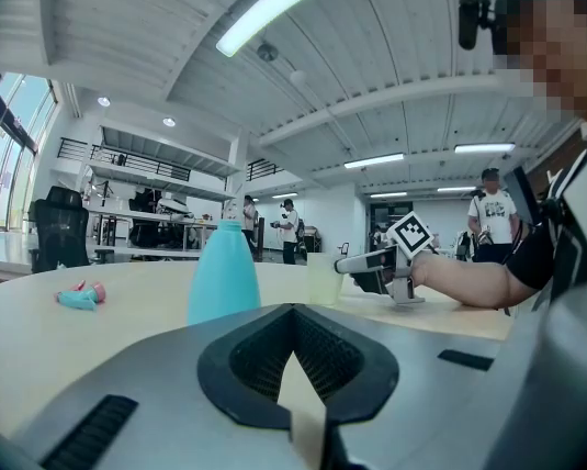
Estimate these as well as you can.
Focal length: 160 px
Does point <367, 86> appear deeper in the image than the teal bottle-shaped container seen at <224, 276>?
Yes
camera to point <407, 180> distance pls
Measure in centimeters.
About 439.0 cm
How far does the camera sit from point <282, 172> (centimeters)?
About 491.5 cm
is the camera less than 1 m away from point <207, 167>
No
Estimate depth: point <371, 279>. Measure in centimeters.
About 31.9 cm
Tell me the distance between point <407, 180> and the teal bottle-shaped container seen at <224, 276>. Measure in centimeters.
About 581.2 cm
